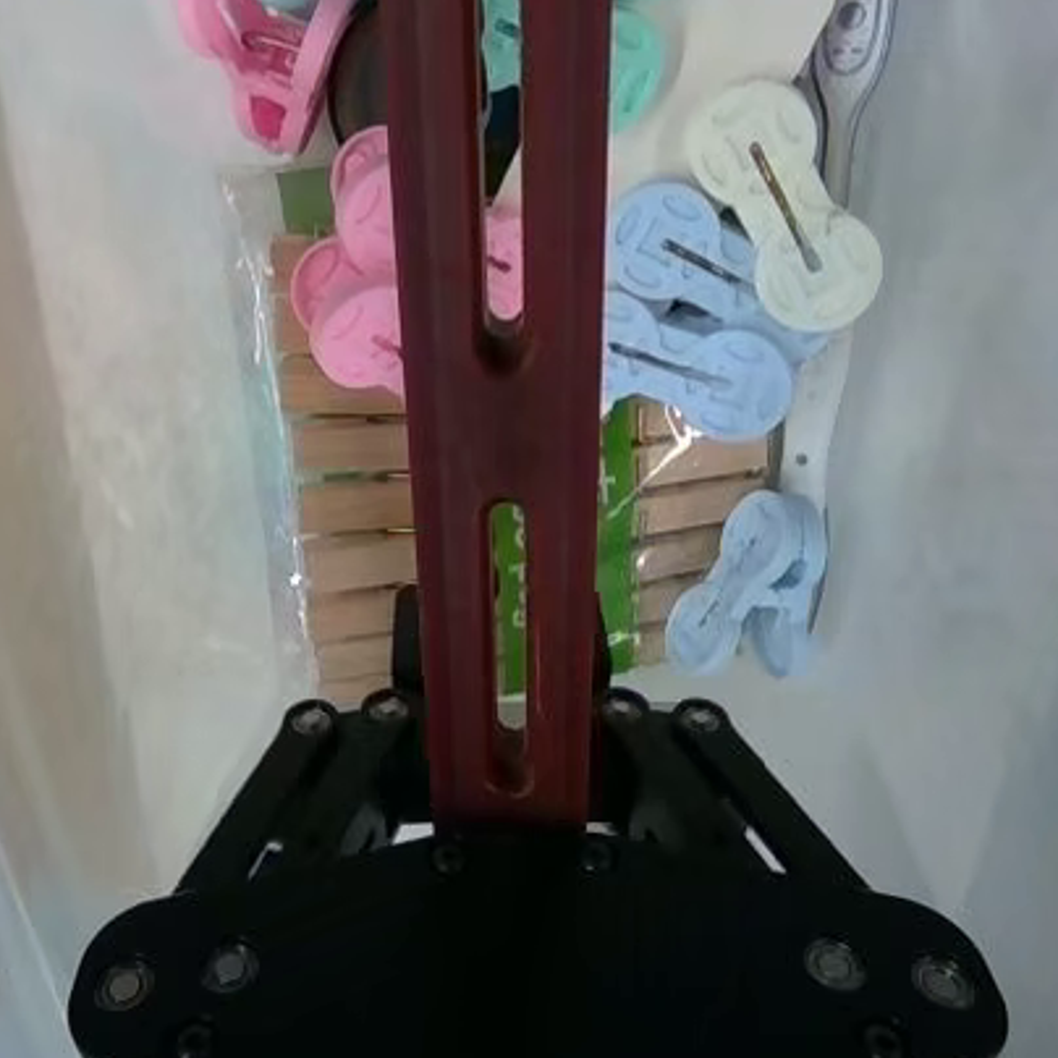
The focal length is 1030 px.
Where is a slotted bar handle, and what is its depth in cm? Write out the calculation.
Pixel: (501, 401)
Endpoints: (404, 352), (601, 352)
Size in pixels = 601 − 404 = 197 px
True size ≈ 2.0 cm
Distance = focal length × true size ÷ size in pixels = 1030 × 2.0 ÷ 197 = 10.5 cm
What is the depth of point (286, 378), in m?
0.248
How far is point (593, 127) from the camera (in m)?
0.094
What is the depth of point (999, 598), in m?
0.259
